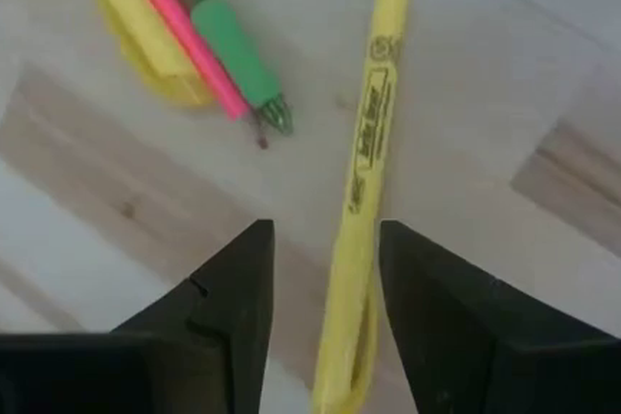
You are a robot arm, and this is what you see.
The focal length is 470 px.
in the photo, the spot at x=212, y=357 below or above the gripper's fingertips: below
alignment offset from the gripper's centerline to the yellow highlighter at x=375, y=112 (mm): right: 16, up: 21
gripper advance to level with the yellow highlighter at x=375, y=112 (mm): 31
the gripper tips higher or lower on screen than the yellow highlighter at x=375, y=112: lower
